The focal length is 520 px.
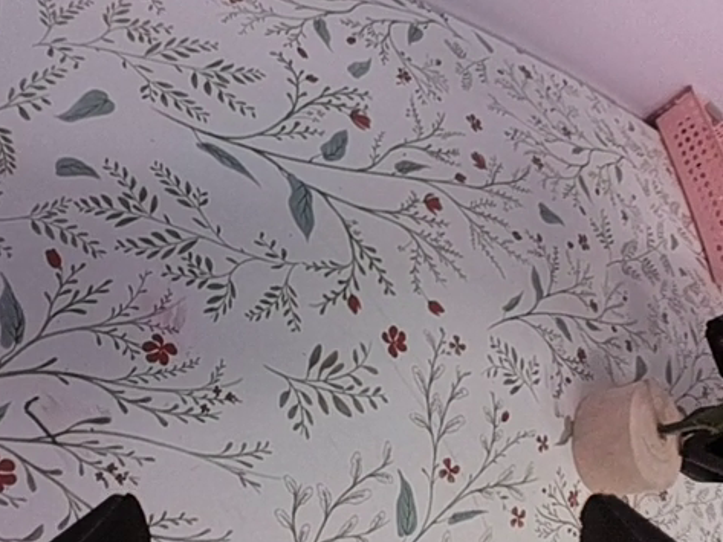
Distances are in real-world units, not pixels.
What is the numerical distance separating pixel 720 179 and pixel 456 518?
0.599 metres

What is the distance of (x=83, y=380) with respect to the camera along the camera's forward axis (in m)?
0.195

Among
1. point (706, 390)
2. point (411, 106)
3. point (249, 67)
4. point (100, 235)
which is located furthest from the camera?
point (706, 390)

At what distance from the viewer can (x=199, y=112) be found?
274 millimetres

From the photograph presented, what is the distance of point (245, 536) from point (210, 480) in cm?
3.0

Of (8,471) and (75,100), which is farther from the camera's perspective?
(75,100)

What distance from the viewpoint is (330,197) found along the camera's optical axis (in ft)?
0.985

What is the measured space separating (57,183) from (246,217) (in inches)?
3.91

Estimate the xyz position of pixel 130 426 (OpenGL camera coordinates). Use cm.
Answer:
(-9.7, -6.6, -19.9)

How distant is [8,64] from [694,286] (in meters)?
0.687

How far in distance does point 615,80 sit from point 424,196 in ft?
1.487

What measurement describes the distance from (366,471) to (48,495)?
0.493 feet

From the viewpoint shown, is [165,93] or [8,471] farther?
[165,93]

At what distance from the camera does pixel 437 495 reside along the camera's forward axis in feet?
0.865

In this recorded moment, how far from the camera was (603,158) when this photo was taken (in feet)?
1.701

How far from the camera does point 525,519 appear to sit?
0.944 feet

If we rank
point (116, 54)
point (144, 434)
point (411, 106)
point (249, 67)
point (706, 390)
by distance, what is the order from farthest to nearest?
point (706, 390) > point (411, 106) > point (249, 67) > point (116, 54) > point (144, 434)

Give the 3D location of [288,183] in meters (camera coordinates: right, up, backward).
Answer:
(-0.041, 0.049, -0.288)

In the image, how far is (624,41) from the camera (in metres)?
0.541

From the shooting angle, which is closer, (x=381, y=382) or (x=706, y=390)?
(x=381, y=382)

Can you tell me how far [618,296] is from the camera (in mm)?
430

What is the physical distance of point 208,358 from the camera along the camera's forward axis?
22.9 centimetres

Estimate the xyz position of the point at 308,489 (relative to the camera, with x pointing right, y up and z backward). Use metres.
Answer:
(-0.025, -0.102, -0.229)
